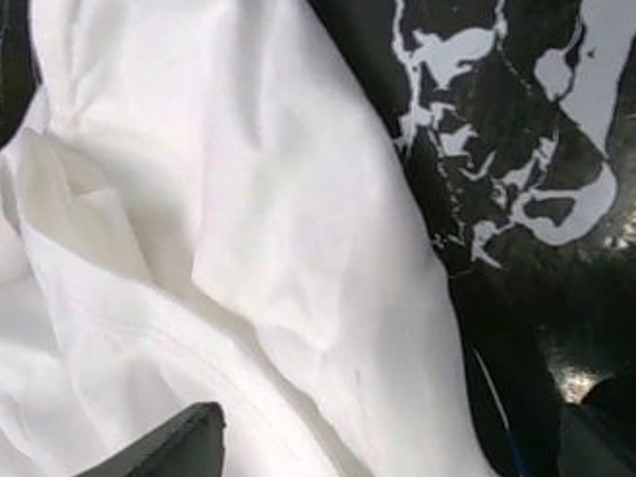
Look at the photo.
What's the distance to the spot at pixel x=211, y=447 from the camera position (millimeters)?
139
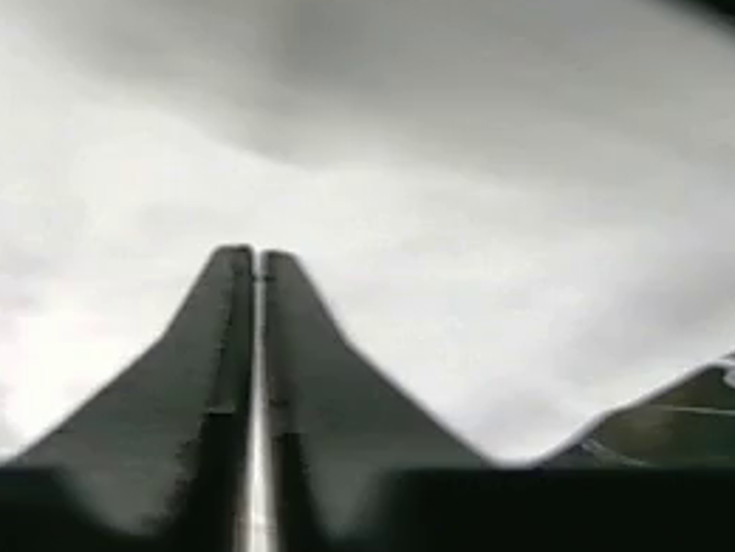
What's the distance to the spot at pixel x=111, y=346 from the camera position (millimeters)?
264
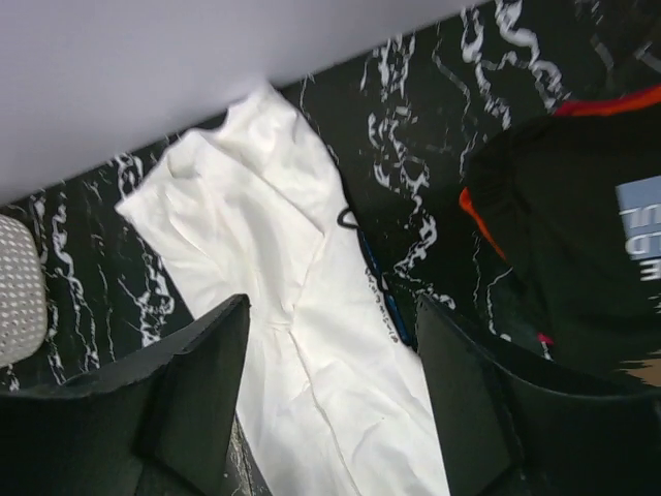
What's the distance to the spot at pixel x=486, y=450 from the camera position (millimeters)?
81
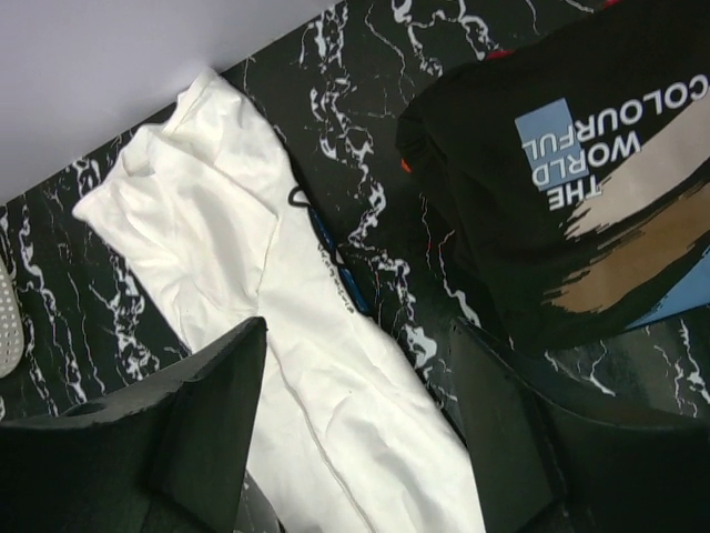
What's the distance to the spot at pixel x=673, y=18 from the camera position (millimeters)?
254
